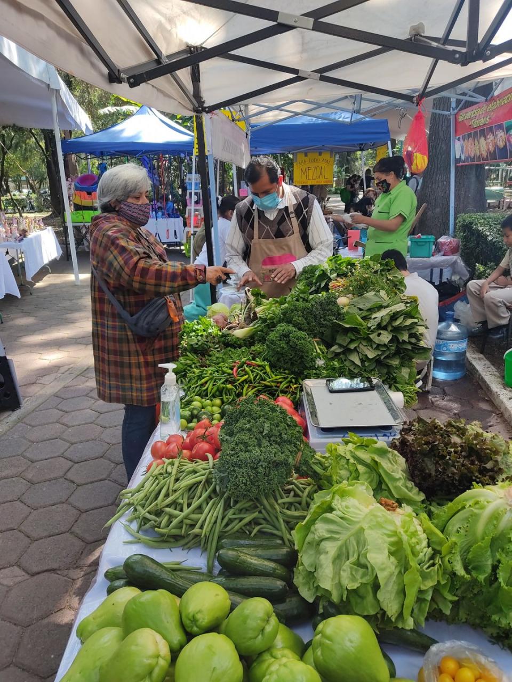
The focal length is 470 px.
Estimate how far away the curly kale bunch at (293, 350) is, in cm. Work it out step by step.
Endpoints: (290, 325), (290, 373)
Real size: about 27.7 cm
Size in pixels = 373 - 325 = 48 px
Distance from the camera = focal length * real size / size in pixels = 470 * 27.7 / 48 = 271.2 cm
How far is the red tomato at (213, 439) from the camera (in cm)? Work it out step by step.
Endpoints: (217, 424), (217, 452)
Real size: about 12.5 cm
Size in pixels = 452 - 424 = 28 px
Distance from the camera = focal length * real size / size in pixels = 470 * 12.5 / 28 = 209.8 cm
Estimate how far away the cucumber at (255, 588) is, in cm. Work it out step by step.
Endpoints: (213, 578), (287, 594)
Real size: about 21.8 cm
Size in pixels = sqrt((287 - 213)^2 + (594 - 578)^2) = 76 px
Distance from the camera = focal length * real size / size in pixels = 470 * 21.8 / 76 = 134.8 cm
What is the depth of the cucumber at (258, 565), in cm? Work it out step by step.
Endpoints: (216, 560), (287, 569)
Real size: about 21.7 cm
Size in pixels = sqrt((287 - 216)^2 + (569 - 560)^2) = 72 px
Distance from the camera = focal length * real size / size in pixels = 470 * 21.7 / 72 = 141.7 cm
